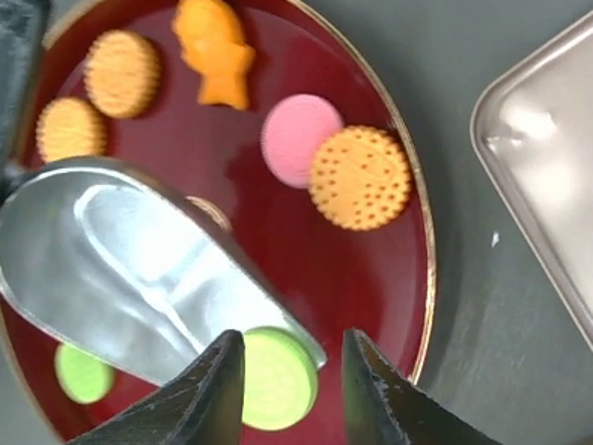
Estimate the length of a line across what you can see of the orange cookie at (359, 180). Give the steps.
Real span ≈ 4.8 cm
Opposite edges: (359, 127), (359, 230)
Span in pixels = 230 − 127 = 103 px
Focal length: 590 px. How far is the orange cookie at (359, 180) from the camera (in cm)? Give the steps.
Depth = focal length × real span ÷ span in pixels = 590 × 4.8 ÷ 103 = 27.5 cm
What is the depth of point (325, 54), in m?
0.290
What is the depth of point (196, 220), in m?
0.224
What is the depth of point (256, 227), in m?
0.319
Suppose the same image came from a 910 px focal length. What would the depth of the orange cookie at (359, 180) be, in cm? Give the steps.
Depth = focal length × real span ÷ span in pixels = 910 × 4.8 ÷ 103 = 42.4 cm
